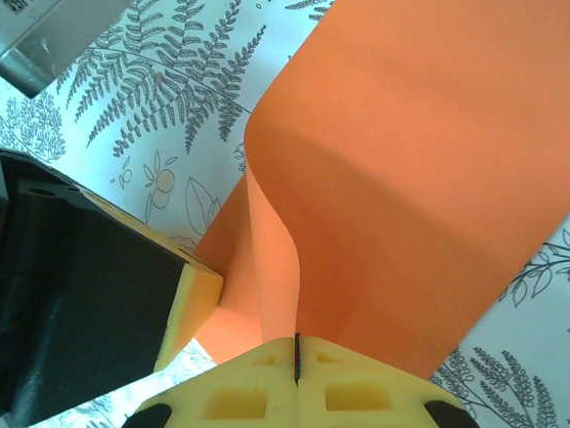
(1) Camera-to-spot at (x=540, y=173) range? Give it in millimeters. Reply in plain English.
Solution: Approximately 111 millimeters.
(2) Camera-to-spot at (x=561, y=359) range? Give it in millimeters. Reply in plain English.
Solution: Approximately 106 millimeters.
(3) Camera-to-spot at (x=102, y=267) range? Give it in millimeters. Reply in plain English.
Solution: Approximately 103 millimeters.
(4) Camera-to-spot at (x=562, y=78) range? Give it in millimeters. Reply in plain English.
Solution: Approximately 111 millimeters.
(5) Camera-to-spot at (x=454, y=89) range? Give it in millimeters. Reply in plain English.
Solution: Approximately 124 millimeters.
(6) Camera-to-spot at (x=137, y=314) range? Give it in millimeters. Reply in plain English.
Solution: Approximately 114 millimeters.
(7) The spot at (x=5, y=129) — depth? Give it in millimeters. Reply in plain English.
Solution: It's about 242 millimeters away.
